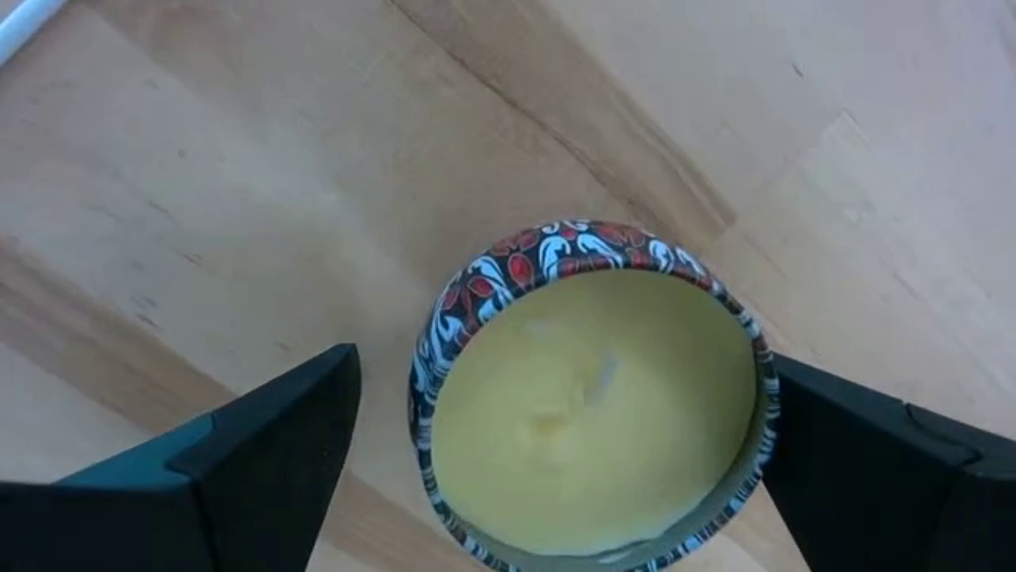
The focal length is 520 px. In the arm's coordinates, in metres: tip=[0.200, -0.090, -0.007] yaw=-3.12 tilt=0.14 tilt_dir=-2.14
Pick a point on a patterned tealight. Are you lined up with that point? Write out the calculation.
Patterned tealight: pixel (591, 398)
Where the gripper would land: (554, 373)
Gap right in the picture: about 0.004 m
Gap up in the picture: about 0.001 m
Picture right, in the arm's axes = (cos(yaw), sin(yaw)) = (cos(-3.12), sin(-3.12)) = (-1.000, -0.022)
Picture up, in the arm's axes = (-sin(yaw), cos(yaw)) = (0.022, -1.000)
Move = gap right * picture right + gap up * picture up = 0.004 * (-1.000, -0.022) + 0.001 * (0.022, -1.000) = (-0.004, -0.001) m
New position = tip + move = (0.200, -0.090) + (-0.004, -0.001) = (0.196, -0.091) m
Distance to move = sqrt((-0.004)^2 + (-0.001)^2) = 0.004 m
Lined up (within 0.02 m)? 0.004 < 0.02, so yes
